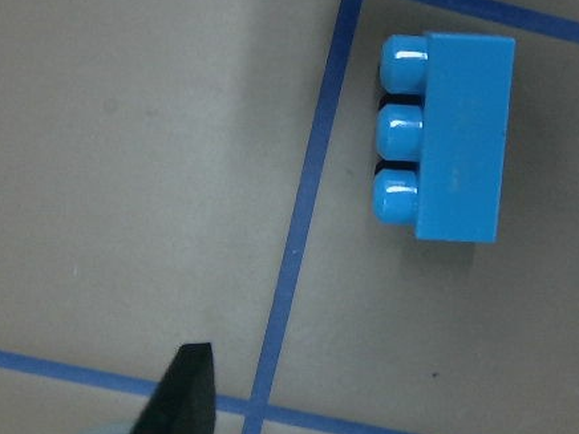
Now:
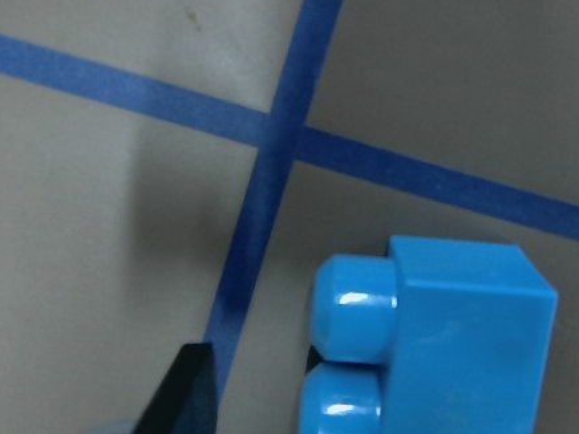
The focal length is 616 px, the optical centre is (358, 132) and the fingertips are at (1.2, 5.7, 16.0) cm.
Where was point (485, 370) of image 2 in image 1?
[477, 89]
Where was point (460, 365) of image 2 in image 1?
[463, 87]
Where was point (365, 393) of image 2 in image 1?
[413, 114]
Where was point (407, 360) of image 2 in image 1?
[434, 85]
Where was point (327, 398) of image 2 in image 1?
[392, 117]
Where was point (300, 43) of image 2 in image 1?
out of view
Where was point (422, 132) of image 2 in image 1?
out of view
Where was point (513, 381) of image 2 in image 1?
[493, 94]
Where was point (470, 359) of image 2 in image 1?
[468, 82]
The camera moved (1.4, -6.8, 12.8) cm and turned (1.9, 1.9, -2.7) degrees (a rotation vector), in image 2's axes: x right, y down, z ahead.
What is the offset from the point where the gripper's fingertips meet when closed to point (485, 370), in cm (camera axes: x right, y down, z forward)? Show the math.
Match in image 1: (477, 89)
Lens distortion: small
Without the rotation = (477, 89) rotated by (-1.9, -1.9, 2.7) degrees = (457, 115)
Parallax in y = 115 - 370 = -255 px
Pixels from centre = 115 - 132 = -17 px
Depth = (focal length * move down - pixels from centre * move ahead) / parallax = (616 * (-6.8) - (-17) * 12.8) / (-255) = (-4188.8 - (-217.6)) / (-255) = -3971.2 / (-255) = 15.6 cm
Right of the camera = (x - centre x) * depth / focal length = (485 - 358) * 15.6 / 616 = 3.2 cm
Down from the camera = (y - centre y) * depth / focal length = (370 - 132) * 15.6 / 616 = 6.0 cm
Offset = (right, down, depth) - fingertips = (3.2, 6.0, 15.6) - (1.2, 5.7, 16.0) = (2.0, 0.3, -0.4) cm
If I closed now, would that point be between the fingertips? yes
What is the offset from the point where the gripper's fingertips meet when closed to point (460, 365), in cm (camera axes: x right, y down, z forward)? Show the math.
Match in image 1: (463, 87)
Lens distortion: small
Without the rotation = (463, 87) rotated by (-1.9, -1.9, 2.7) degrees = (443, 112)
Parallax in y = 112 - 365 = -253 px
Pixels from centre = 112 - 132 = -20 px
Depth = (focal length * move down - pixels from centre * move ahead) / parallax = (616 * (-6.8) - (-20) * 12.8) / (-253) = (-4188.8 - (-256)) / (-253) = -3932.8 / (-253) = 15.5 cm
Right of the camera = (x - centre x) * depth / focal length = (460 - 358) * 15.5 / 616 = 2.6 cm
Down from the camera = (y - centre y) * depth / focal length = (365 - 132) * 15.5 / 616 = 5.9 cm
Offset = (right, down, depth) - fingertips = (2.6, 5.9, 15.5) - (1.2, 5.7, 16.0) = (1.4, 0.2, -0.5) cm
If I closed now, would that point be between the fingertips? yes
